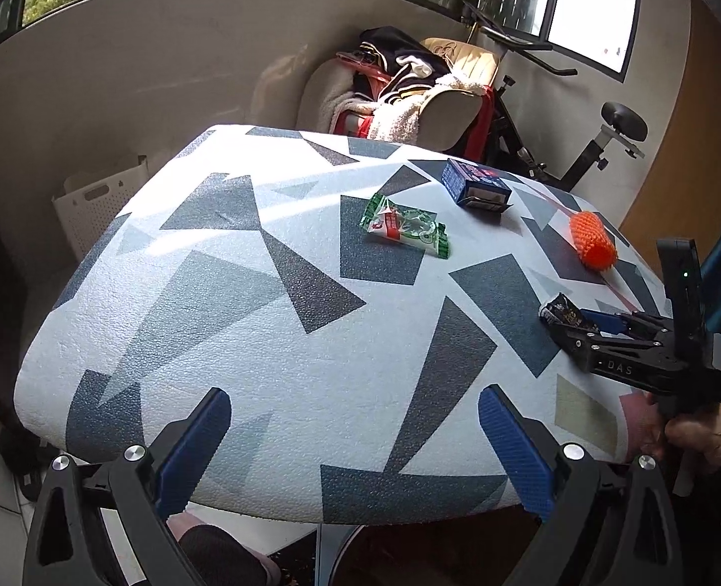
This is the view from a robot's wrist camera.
> Compute the depth of the table near column 265, row 347 in camera coordinates.
[A] 19.8 centimeters
[B] 31.0 centimeters
[A] 19.8 centimeters
> Compute the depth of the spot at pixel column 216, row 419 in camera coordinates.
[A] 5.3 centimeters
[B] 32.6 centimeters
[C] 17.8 centimeters
[D] 9.7 centimeters
[D] 9.7 centimeters
> Compute the depth of the spot at pixel column 425, row 53 in camera coordinates.
[A] 80.8 centimeters
[B] 39.0 centimeters
[C] 18.8 centimeters
[A] 80.8 centimeters
> Compute the depth of the spot at pixel column 327, row 290 in camera coordinates.
[A] 11.6 centimeters
[B] 51.5 centimeters
[C] 108.3 centimeters
[D] 24.5 centimeters
[D] 24.5 centimeters
> Compute the depth of the spot at pixel column 525, row 145 in camera coordinates.
[A] 128.1 centimeters
[B] 65.8 centimeters
[A] 128.1 centimeters
> Compute the depth of the spot at pixel column 459, row 481 in camera coordinates.
[A] 15.4 centimeters
[B] 9.6 centimeters
[A] 15.4 centimeters
> how far away is the spot at pixel column 450, row 447 from the camera in this shot
[A] 32.4 centimeters
[B] 16.8 centimeters
[B] 16.8 centimeters
